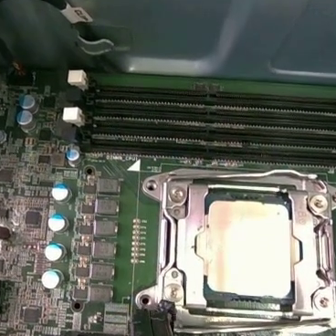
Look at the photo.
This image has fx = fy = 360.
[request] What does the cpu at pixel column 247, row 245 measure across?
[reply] Around 45 millimeters
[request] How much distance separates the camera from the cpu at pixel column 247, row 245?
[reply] Around 171 millimeters
